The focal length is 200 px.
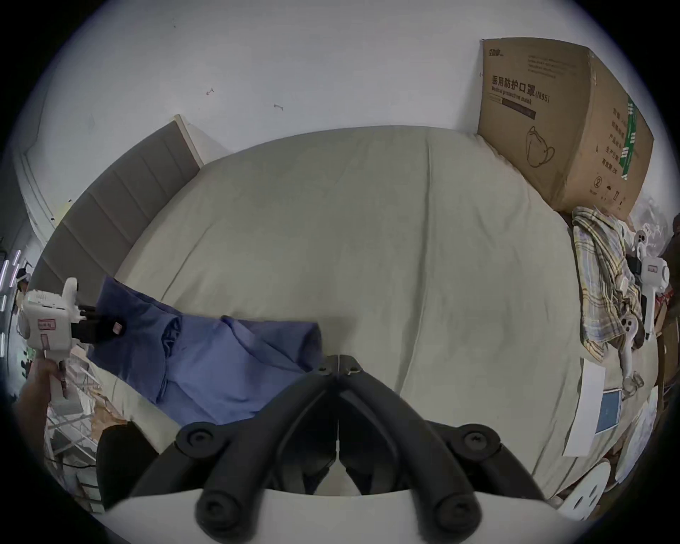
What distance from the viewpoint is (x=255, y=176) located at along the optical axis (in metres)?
0.562

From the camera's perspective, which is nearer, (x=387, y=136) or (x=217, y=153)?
(x=387, y=136)

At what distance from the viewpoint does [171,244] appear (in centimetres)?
43.7

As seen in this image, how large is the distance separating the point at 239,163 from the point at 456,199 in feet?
2.687

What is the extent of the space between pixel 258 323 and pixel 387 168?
0.448m

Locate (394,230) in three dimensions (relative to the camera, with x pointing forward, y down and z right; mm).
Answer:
(322, -69, 90)

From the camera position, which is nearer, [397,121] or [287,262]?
[287,262]

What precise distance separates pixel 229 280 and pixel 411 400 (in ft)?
1.062

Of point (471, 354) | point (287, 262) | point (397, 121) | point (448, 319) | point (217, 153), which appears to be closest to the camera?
point (471, 354)

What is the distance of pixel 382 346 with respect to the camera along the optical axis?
0.719ft

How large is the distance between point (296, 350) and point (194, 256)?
34.3 cm

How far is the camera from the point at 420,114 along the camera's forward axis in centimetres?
66.0

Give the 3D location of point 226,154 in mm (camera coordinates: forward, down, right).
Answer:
(893, -665, -645)

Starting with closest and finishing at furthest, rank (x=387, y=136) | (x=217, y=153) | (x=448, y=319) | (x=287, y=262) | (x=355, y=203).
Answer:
(x=448, y=319) < (x=287, y=262) < (x=355, y=203) < (x=387, y=136) < (x=217, y=153)

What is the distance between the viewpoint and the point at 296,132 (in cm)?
80.0

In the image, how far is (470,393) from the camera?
16.6cm

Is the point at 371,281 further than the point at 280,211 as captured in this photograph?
No

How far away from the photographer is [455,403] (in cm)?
16.4

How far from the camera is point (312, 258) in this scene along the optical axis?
1.026 feet

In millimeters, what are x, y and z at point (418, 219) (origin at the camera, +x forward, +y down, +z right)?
(331, -94, 139)

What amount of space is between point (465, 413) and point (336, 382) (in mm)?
189

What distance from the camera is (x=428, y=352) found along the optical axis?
205 millimetres

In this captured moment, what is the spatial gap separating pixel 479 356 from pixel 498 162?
0.635 meters
